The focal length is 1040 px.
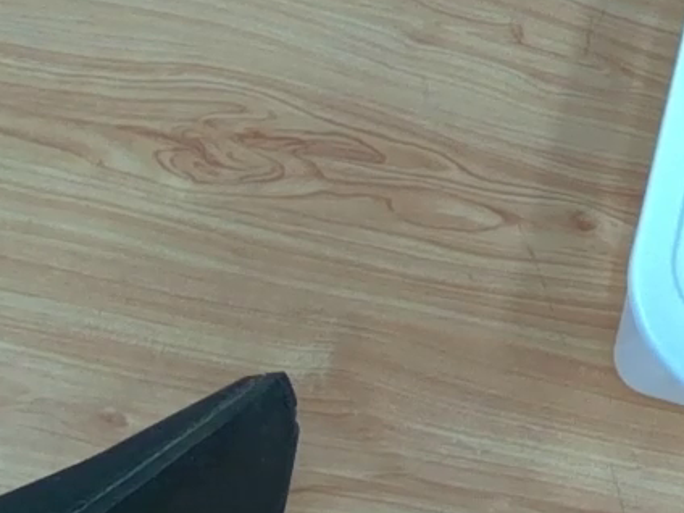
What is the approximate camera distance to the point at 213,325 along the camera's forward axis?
0.39 meters

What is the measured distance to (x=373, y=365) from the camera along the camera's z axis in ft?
1.27

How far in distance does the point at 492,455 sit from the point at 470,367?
0.03 metres

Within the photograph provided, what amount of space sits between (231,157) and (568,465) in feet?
0.56

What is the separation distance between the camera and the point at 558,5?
0.43m

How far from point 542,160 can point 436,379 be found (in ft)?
0.32

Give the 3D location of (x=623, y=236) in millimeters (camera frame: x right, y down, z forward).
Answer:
(111, -8, 398)

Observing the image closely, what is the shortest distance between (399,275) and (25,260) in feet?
0.43

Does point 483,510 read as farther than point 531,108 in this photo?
No

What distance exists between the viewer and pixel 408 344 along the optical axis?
0.39 metres

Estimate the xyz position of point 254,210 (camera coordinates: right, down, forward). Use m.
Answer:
(-0.030, -0.017, 0.406)

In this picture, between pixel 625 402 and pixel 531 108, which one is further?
pixel 531 108

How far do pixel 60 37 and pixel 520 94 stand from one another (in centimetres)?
17.5

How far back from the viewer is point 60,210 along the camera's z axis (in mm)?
408

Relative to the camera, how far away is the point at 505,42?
42.4cm

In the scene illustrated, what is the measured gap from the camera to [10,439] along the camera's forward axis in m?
0.39

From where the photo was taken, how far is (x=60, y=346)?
394 millimetres

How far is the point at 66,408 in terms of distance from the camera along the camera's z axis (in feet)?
1.27

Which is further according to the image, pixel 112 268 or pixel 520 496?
pixel 112 268

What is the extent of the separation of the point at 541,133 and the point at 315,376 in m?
0.13

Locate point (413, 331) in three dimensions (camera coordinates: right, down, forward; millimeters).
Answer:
(28, 28, 390)
